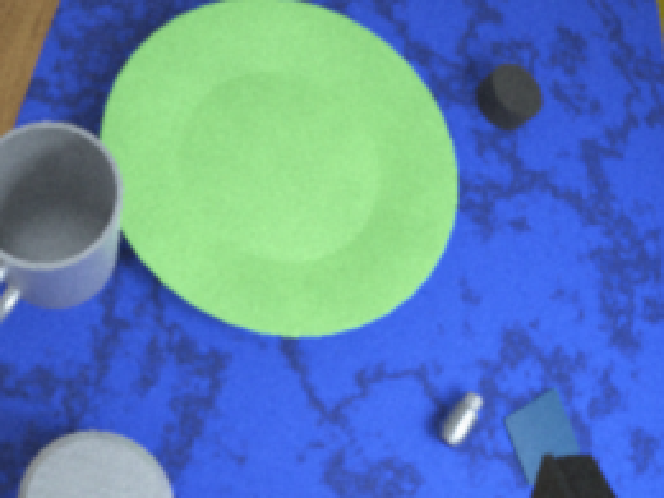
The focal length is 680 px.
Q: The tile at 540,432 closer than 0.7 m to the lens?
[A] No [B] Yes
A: [B]
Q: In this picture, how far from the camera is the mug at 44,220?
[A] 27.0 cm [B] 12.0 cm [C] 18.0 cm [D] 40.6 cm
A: [D]
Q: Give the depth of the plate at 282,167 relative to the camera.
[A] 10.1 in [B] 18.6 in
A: [B]
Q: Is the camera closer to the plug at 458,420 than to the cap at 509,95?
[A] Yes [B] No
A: [A]
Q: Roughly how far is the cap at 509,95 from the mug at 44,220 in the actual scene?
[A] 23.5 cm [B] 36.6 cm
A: [B]
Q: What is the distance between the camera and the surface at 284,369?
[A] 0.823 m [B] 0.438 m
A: [B]
